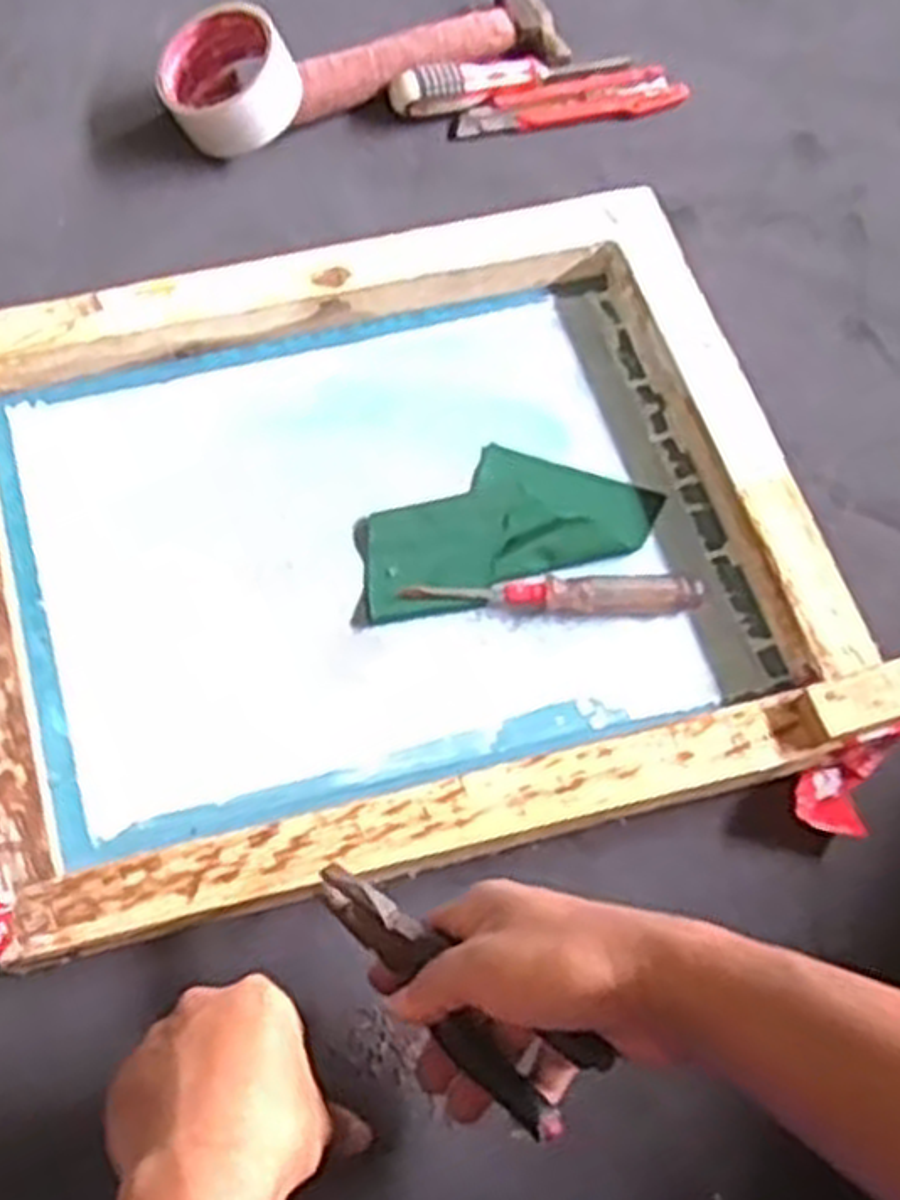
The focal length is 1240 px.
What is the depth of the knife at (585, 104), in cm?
86.1
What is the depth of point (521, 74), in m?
0.84
